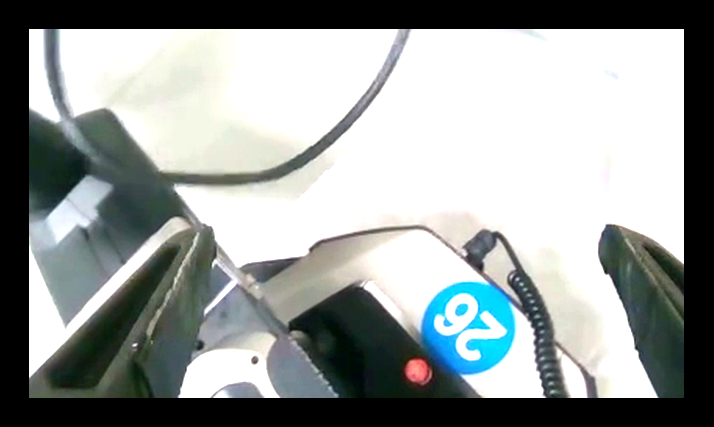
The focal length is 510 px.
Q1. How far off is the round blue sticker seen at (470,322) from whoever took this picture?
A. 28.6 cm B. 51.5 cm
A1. B

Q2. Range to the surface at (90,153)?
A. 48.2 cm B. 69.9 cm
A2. A

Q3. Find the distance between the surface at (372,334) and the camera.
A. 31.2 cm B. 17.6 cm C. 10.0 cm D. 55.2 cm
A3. D

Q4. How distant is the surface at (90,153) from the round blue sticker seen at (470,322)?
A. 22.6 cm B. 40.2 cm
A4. B

